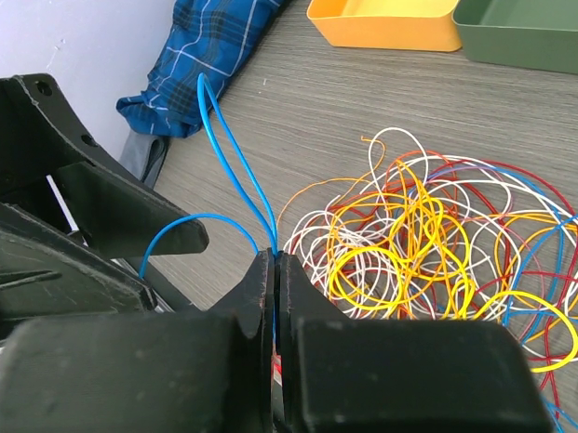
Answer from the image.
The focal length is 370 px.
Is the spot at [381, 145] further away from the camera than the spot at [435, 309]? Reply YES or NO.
YES
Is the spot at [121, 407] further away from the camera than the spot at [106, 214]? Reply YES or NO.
NO
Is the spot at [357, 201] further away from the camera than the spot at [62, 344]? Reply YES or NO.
YES
